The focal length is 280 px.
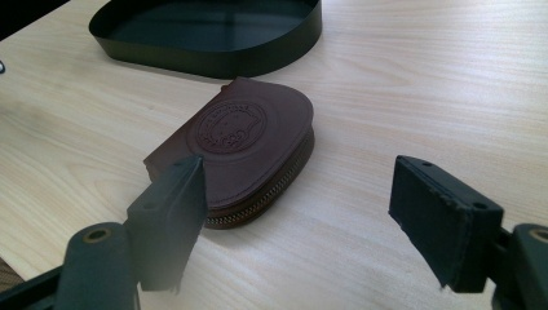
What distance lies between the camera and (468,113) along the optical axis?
0.188 metres

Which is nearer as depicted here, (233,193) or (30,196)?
(233,193)

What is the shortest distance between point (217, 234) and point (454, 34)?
254mm

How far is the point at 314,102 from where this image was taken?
0.222 meters

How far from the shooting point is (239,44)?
29.4 cm

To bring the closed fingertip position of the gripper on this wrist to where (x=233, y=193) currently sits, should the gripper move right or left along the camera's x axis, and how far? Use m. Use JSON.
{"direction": "left", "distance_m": 0.030}

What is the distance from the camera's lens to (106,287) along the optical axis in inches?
1.90

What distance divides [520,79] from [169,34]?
0.348 metres

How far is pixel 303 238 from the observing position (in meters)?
0.157

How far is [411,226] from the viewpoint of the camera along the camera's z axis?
0.286ft

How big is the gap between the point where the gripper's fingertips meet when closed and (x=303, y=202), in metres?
0.063

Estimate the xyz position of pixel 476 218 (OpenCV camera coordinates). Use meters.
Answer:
(0.046, 0.015, 0.064)

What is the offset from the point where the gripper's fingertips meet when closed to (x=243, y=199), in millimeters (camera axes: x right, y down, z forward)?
(-25, 17, 37)

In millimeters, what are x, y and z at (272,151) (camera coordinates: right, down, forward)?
(-1, -2, 163)

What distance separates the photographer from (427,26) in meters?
0.255

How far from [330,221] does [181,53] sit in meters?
0.203

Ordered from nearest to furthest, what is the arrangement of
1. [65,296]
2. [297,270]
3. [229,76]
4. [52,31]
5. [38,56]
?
1. [65,296]
2. [297,270]
3. [229,76]
4. [38,56]
5. [52,31]

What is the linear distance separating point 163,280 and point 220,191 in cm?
8.3

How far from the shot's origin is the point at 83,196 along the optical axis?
206 millimetres

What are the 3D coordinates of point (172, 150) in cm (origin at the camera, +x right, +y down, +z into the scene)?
(-6.4, -0.3, 17.8)

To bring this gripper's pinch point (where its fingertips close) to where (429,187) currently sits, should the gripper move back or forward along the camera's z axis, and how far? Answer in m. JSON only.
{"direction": "back", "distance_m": 0.036}

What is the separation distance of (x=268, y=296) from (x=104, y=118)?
22.4 cm

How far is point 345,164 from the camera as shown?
18.2 centimetres

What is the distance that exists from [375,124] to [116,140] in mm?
209

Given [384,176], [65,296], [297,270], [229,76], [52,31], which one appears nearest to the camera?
[65,296]

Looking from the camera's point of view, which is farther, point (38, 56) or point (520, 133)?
point (38, 56)

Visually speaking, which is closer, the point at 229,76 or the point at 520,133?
the point at 520,133
